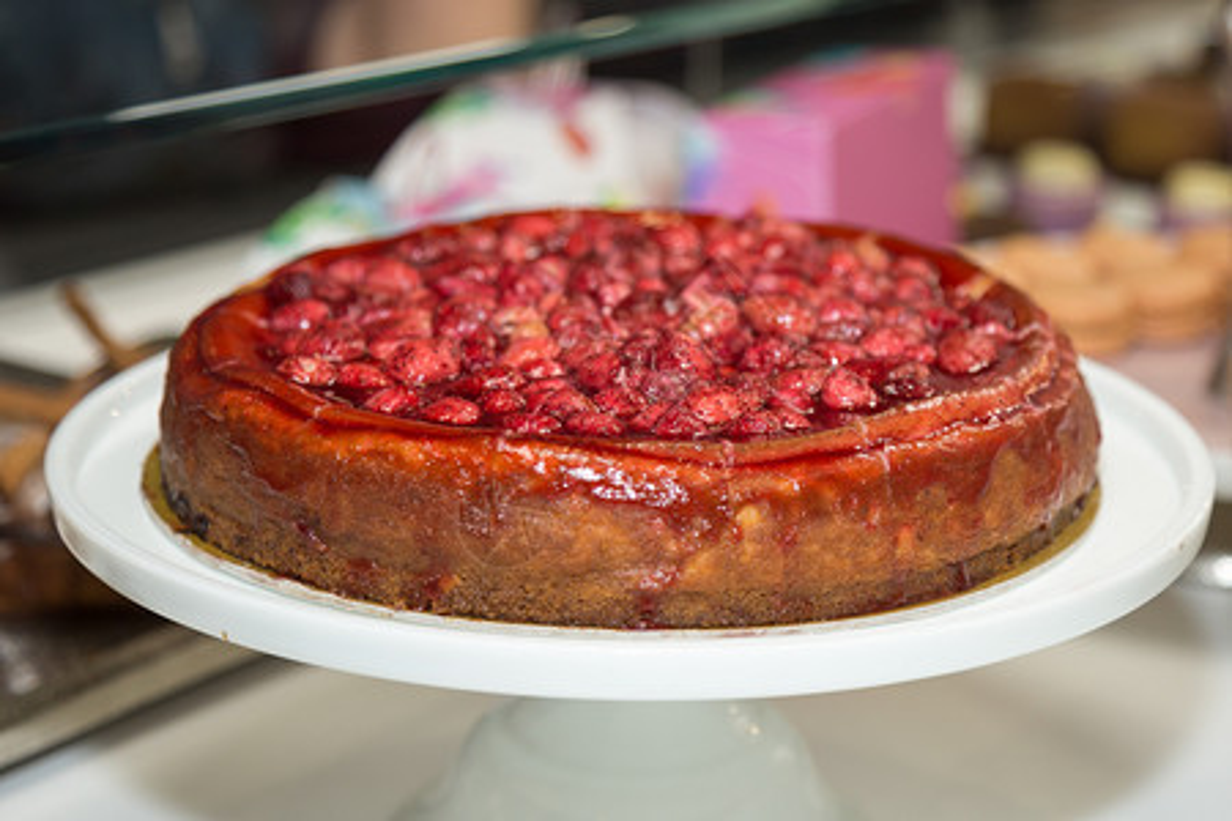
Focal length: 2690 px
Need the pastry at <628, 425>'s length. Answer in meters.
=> 0.254
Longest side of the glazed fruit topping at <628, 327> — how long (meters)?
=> 0.217
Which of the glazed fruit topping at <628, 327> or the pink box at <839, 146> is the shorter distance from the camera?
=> glazed fruit topping
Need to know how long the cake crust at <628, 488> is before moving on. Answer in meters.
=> 0.245
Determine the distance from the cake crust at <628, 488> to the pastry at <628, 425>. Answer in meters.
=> 0.027
